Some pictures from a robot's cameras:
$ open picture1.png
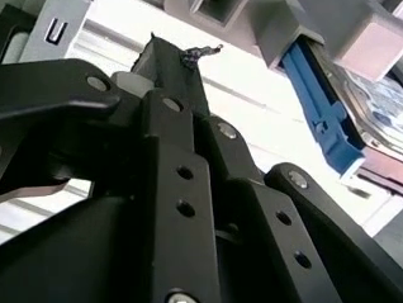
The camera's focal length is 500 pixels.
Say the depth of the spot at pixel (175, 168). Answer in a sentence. The distance between the lens and the spot at pixel (175, 168) is 9.5 cm.
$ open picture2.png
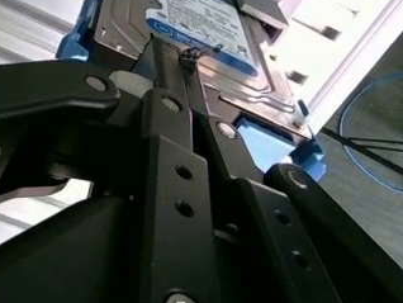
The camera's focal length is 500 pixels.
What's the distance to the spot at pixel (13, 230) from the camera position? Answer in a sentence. The depth of the spot at pixel (13, 230) is 44.9 cm.
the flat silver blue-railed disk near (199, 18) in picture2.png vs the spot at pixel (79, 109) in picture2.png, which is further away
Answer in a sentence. Of the flat silver blue-railed disk near (199, 18) in picture2.png and the spot at pixel (79, 109) in picture2.png, the one sitting further away is the flat silver blue-railed disk near (199, 18) in picture2.png.
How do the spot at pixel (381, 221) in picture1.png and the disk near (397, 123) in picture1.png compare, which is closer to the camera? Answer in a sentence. Looking at the spot at pixel (381, 221) in picture1.png and the disk near (397, 123) in picture1.png, what sits nearer the lens is the disk near (397, 123) in picture1.png.
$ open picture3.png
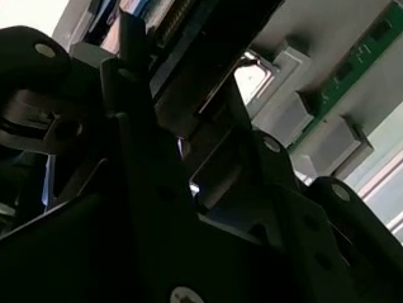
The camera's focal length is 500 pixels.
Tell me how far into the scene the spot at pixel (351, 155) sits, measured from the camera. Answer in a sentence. From the lens, the spot at pixel (351, 155) is about 32.4 cm away.
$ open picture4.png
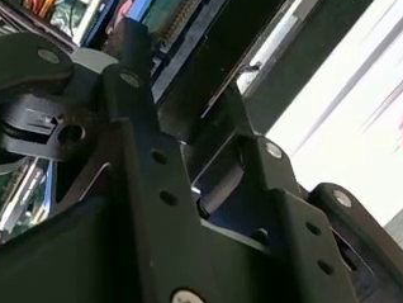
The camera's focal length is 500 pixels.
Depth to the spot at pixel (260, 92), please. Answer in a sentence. The camera's distance to the spot at pixel (260, 92) comes out to 24.2 cm.
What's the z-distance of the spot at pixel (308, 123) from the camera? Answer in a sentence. The camera depth at the spot at pixel (308, 123) is 46.8 cm.
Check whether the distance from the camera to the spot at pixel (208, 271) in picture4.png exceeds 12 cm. nope
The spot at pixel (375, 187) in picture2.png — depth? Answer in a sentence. The camera depth at the spot at pixel (375, 187) in picture2.png is 159.4 cm.
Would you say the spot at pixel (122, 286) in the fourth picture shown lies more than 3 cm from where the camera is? yep
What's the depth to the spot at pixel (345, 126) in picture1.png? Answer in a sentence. The spot at pixel (345, 126) in picture1.png has a depth from the camera of 27.2 cm.
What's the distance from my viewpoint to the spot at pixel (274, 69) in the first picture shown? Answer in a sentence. In camera coordinates, the spot at pixel (274, 69) in the first picture shown has a depth of 35.3 cm.
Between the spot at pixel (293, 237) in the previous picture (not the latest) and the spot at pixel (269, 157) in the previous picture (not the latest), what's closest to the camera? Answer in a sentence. In the comparison between the spot at pixel (293, 237) in the previous picture (not the latest) and the spot at pixel (269, 157) in the previous picture (not the latest), the closer to the camera is the spot at pixel (293, 237) in the previous picture (not the latest).
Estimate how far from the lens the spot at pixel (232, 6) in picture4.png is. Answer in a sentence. In camera coordinates, the spot at pixel (232, 6) in picture4.png has a depth of 12.6 cm.
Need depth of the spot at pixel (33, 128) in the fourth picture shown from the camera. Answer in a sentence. From the look of it, the spot at pixel (33, 128) in the fourth picture shown is 10.9 cm from the camera.
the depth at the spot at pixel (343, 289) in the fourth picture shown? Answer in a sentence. The spot at pixel (343, 289) in the fourth picture shown appears at a camera distance of 8.7 cm.
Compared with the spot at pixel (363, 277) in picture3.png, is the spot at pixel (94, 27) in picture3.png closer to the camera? nope
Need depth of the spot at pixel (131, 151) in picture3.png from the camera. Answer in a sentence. The distance from the camera to the spot at pixel (131, 151) in picture3.png is 8.8 cm.
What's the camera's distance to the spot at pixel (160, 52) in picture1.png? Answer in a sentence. Seen from the camera, the spot at pixel (160, 52) in picture1.png lies at a depth of 15.1 cm.
